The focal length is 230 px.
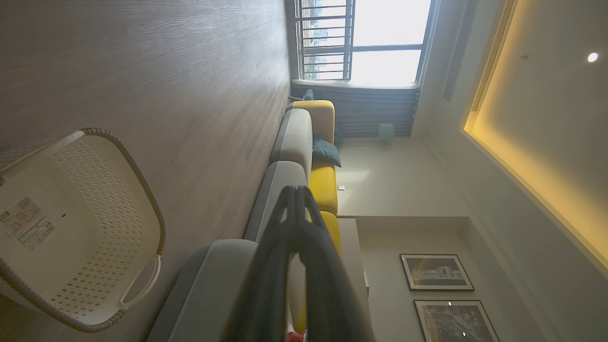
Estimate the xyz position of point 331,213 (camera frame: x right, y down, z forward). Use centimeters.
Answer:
(30.1, 50.2, 237.3)

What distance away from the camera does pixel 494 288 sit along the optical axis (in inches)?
93.62

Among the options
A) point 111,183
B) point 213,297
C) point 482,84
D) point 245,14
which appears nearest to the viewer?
point 111,183

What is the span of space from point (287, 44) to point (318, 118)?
1.240 m

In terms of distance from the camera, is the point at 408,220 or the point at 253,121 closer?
the point at 253,121

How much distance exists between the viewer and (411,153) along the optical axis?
3.950m

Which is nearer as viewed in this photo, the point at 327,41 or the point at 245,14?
the point at 245,14

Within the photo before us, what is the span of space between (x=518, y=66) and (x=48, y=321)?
13.387 feet

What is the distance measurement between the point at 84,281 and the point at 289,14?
375.6 cm

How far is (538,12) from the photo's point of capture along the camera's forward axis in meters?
2.333

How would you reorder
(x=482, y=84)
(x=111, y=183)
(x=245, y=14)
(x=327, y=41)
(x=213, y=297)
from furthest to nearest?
(x=327, y=41) > (x=482, y=84) > (x=245, y=14) > (x=213, y=297) > (x=111, y=183)

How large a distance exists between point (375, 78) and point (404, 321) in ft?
11.759

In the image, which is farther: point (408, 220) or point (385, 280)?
point (408, 220)

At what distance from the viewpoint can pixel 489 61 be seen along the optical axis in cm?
295.7

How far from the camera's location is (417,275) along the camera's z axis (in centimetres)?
248.3

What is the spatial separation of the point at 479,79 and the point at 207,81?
360.8cm

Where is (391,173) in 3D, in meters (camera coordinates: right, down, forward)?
(1.333, 0.132, 3.465)

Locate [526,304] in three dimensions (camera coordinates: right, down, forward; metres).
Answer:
(2.093, 1.305, 2.039)

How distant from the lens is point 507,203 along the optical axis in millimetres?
2624

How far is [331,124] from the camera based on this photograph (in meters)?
3.214

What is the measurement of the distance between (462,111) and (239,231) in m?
3.697

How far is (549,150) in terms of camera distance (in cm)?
232.4

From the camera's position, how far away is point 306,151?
226.3 centimetres
